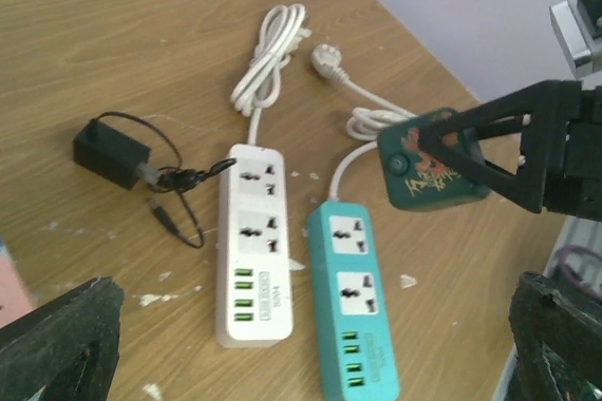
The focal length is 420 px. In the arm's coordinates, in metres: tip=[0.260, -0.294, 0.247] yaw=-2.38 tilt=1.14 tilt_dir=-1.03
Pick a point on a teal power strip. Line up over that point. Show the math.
Teal power strip: pixel (357, 359)
Going straight down, the gripper lands: below the image
Error right in the image ≈ 0.130 m
Error up in the image ≈ 0.032 m
Image right, in the arm's axes = (cos(yaw), sin(yaw)) = (cos(-2.38), sin(-2.38)) = (-0.724, -0.690)
Image up, in the arm's axes = (-sin(yaw), cos(yaw)) = (0.690, -0.724)
Move = error right · image right + error up · image up = 0.130 · (-0.724, -0.690) + 0.032 · (0.690, -0.724) = (-0.072, -0.113) m
Target = tip + move = (0.260, -0.294) + (-0.072, -0.113) = (0.188, -0.407) m
Distance to move = √((-0.072)² + (-0.113)²) = 0.134 m
Lined up to begin with (within 0.02 m)? 0.134 ≥ 0.02, so no
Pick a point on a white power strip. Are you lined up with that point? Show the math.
White power strip: pixel (254, 312)
Going straight down, the gripper lands: below the image
Error right in the image ≈ 0.050 m
Error up in the image ≈ 0.056 m
Image right, in the arm's axes = (cos(yaw), sin(yaw)) = (cos(-2.38), sin(-2.38)) = (-0.724, -0.690)
Image up, in the arm's axes = (-sin(yaw), cos(yaw)) = (0.690, -0.724)
Move = error right · image right + error up · image up = 0.050 · (-0.724, -0.690) + 0.056 · (0.690, -0.724) = (0.002, -0.075) m
Target = tip + move = (0.260, -0.294) + (0.002, -0.075) = (0.262, -0.369) m
Distance to move = √(0.002² + (-0.075)²) = 0.075 m
Lined up (within 0.02 m)? 0.075 ≥ 0.02, so no
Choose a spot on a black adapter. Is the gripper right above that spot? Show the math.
Black adapter: pixel (106, 151)
Going straight down, the gripper lands: below the image
Error right in the image ≈ -0.075 m
Error up in the image ≈ 0.153 m
Image right, in the arm's axes = (cos(yaw), sin(yaw)) = (cos(-2.38), sin(-2.38)) = (-0.724, -0.690)
Image up, in the arm's axes = (-sin(yaw), cos(yaw)) = (0.690, -0.724)
Move = error right · image right + error up · image up = -0.075 · (-0.724, -0.690) + 0.153 · (0.690, -0.724) = (0.160, -0.059) m
Target = tip + move = (0.260, -0.294) + (0.160, -0.059) = (0.420, -0.353) m
Distance to move = √(0.160² + (-0.059)²) = 0.171 m
Lined up (within 0.02 m)? 0.171 ≥ 0.02, so no
